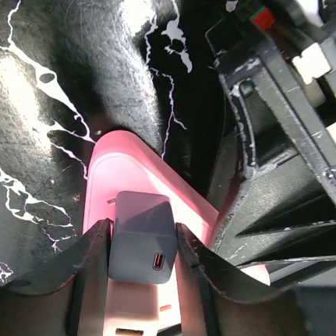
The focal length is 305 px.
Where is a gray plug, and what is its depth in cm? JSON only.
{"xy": [145, 225], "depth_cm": 13.0}
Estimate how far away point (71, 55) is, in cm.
14.5
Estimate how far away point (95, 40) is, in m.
0.14
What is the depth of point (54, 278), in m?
0.08
